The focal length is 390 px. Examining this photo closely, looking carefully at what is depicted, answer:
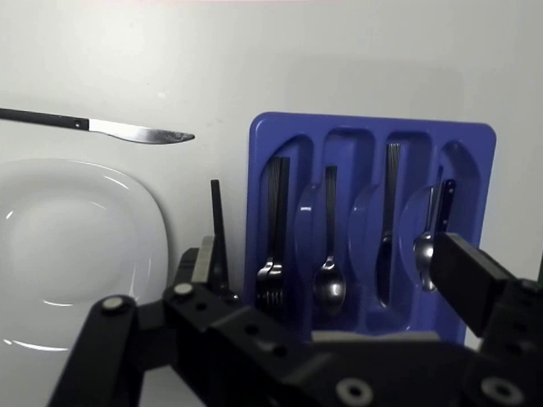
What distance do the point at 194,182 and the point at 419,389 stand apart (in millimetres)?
372

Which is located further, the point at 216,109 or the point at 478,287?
the point at 216,109

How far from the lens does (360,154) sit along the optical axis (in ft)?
1.455

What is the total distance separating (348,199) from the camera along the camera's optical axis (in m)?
0.466

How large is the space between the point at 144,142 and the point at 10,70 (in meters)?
0.143

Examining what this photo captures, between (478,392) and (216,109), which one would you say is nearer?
(478,392)

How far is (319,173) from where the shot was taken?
1.349ft

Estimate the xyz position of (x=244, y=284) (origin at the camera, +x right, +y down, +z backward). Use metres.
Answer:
(-0.030, 0.090, -0.427)

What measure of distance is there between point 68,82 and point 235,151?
184mm

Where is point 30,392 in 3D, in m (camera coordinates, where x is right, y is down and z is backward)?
(-0.278, 0.218, -0.432)

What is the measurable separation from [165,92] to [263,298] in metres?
0.256

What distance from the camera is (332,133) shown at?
431 mm

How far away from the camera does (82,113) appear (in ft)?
1.276

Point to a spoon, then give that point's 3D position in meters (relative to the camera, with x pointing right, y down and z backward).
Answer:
(330, 282), at (0.070, 0.095, -0.470)

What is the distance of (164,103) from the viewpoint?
405 mm

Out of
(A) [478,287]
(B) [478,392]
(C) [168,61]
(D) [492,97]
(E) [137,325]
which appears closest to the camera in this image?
(B) [478,392]

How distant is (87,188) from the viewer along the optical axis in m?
0.394

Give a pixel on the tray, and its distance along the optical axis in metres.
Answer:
(374,122), 0.411 metres

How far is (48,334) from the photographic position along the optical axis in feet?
1.355

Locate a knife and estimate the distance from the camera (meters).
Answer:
[384,265], 0.493 meters
